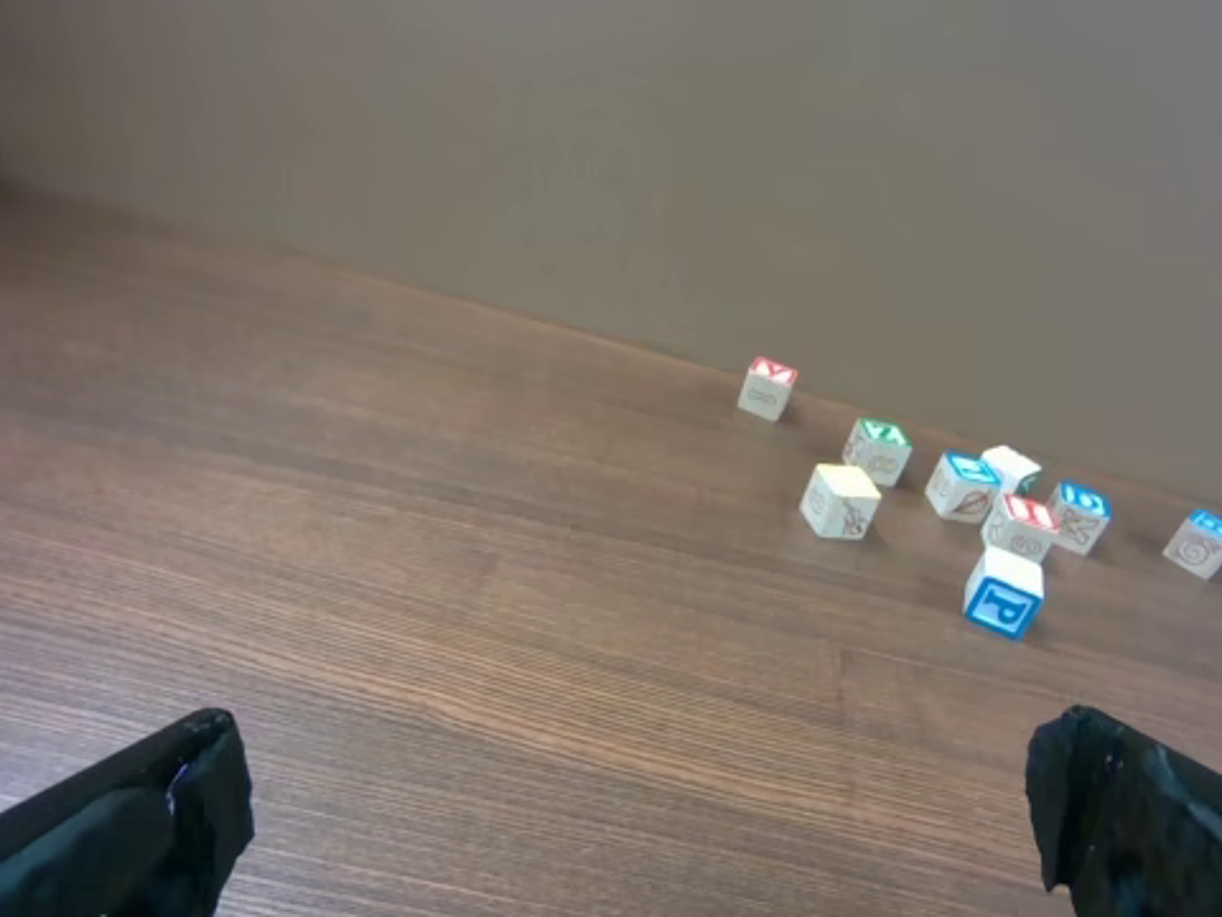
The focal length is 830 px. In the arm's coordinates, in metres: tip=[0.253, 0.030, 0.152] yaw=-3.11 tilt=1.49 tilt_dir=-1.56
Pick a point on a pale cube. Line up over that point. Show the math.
Pale cube: pixel (841, 495)
Going straight down, the gripper lands: below the picture
Error right in the picture ~ 0.141 m
Error up in the picture ~ 0.315 m
Picture right, in the arm's axes = (cos(yaw), sin(yaw)) = (cos(-3.11), sin(-3.11)) = (-1.000, -0.032)
Picture up, in the arm's axes = (-sin(yaw), cos(yaw)) = (0.032, -1.000)
Move = error right * picture right + error up * picture up = 0.141 * (-1.000, -0.032) + 0.315 * (0.032, -1.000) = (-0.131, -0.320) m
Target = tip + move = (0.253, 0.030) + (-0.131, -0.320) = (0.122, -0.290) m
Distance to move = sqrt((-0.131)**2 + (-0.320)**2) = 0.346 m
Lined up before moving (within 0.02 m)? 0.346 >= 0.02, so no
